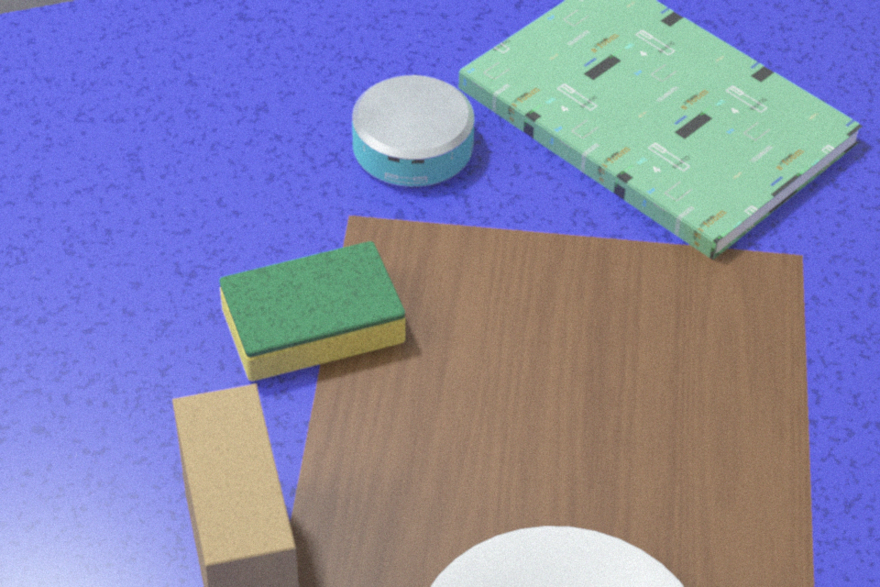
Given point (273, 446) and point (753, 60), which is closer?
point (273, 446)

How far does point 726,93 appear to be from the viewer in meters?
1.36

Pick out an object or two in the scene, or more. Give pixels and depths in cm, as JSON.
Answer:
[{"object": "book", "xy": [662, 115], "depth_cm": 133.9}, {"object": "box", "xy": [234, 491], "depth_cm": 101.8}]

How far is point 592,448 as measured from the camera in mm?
1161

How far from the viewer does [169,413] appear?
117.4 centimetres

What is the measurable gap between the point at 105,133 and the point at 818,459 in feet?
1.80

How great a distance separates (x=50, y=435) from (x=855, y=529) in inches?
19.37

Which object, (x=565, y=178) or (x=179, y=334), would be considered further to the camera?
(x=565, y=178)

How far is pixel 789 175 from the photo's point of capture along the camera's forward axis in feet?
4.27

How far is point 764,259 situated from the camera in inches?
50.03

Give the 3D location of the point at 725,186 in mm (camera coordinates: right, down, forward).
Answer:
(196, -73, 1292)

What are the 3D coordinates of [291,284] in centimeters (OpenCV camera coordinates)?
(-9.5, -0.6, 120.6)

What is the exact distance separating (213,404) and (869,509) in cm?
39.9

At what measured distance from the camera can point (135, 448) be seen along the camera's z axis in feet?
3.79

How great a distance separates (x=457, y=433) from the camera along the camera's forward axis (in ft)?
3.83

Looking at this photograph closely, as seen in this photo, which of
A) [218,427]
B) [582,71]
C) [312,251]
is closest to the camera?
[218,427]

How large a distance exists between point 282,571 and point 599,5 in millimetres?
588

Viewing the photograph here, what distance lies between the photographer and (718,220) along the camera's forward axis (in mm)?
1270
